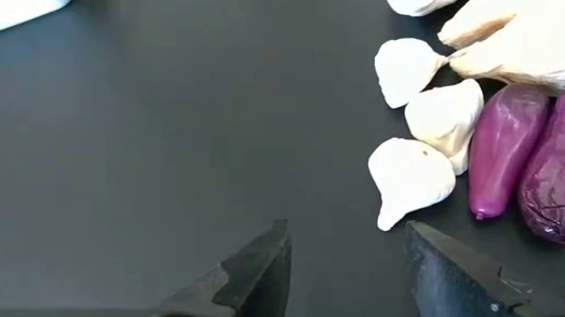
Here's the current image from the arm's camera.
Query: To place the purple vegetable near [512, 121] at the whitish bulb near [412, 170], which direction across the image would it travel, left or right?
A) right
B) left
Result: B
Query: Direction in the image for moving the purple vegetable to the whitish bulb? Choose up or down.
A) down
B) up
Result: A
